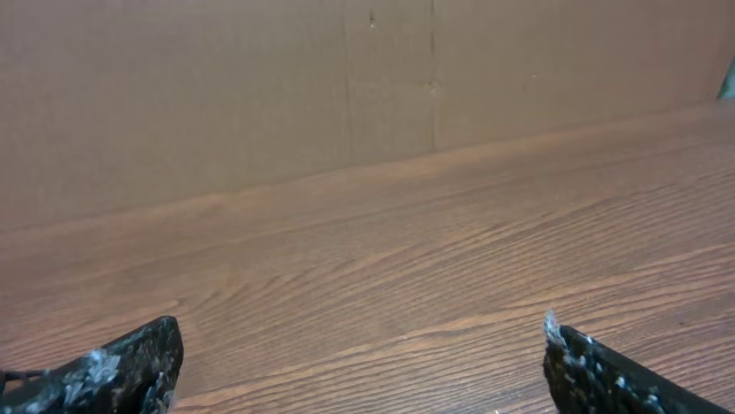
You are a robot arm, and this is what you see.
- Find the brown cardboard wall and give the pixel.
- 345,79
